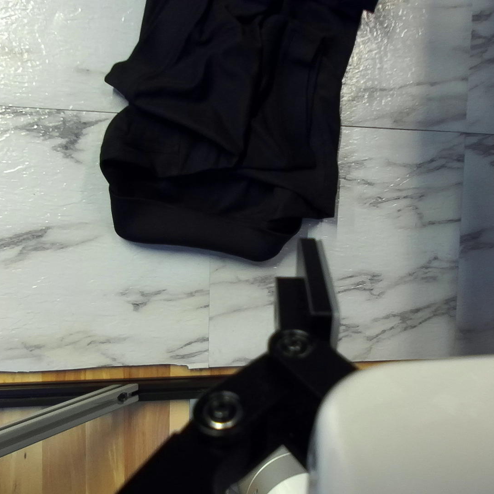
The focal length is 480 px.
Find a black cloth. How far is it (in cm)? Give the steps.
Position in the image: (221, 144)
Edge pixels: (127, 100), (339, 134)
Size in pixels = sqrt((339 - 127)^2 + (134 - 100)^2) = 215 px
Actual size ≈ 23.0 cm
Distance = focal length * actual size / size in pixels = 480 * 23.0 / 215 = 51.3 cm
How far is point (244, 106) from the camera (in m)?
0.49
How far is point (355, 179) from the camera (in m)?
0.56
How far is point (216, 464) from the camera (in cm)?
8.7
